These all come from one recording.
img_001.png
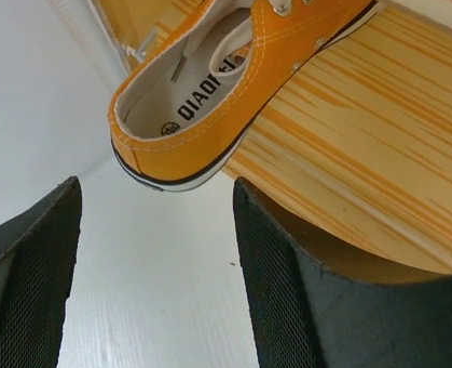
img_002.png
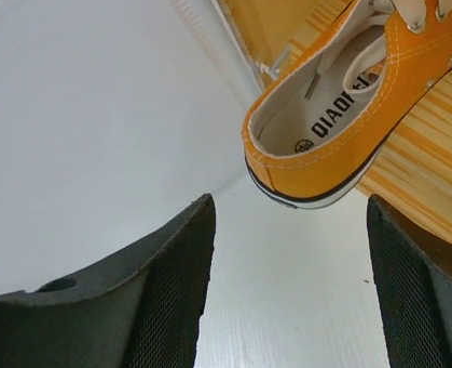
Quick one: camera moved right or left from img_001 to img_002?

Left.

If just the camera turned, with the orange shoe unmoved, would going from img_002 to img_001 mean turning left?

No.

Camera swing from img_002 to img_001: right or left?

Right.

